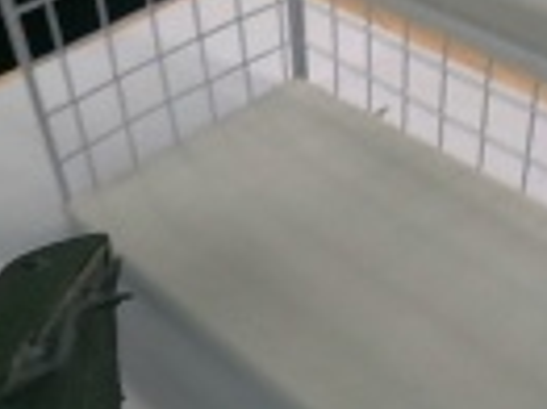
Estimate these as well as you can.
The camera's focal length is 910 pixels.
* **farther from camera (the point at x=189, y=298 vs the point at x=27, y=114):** the point at x=27, y=114
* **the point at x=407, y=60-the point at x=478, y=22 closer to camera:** the point at x=478, y=22
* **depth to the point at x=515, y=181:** 0.436 m
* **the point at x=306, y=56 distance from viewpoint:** 0.514 m
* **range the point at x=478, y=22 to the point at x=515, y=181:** 0.266 m
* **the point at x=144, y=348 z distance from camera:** 0.382 m
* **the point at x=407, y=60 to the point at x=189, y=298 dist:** 0.219 m
